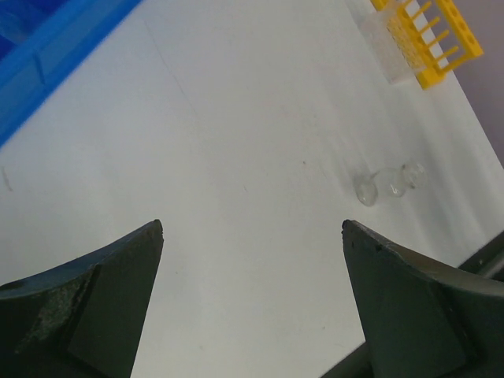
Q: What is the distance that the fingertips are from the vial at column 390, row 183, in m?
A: Approx. 0.330 m.
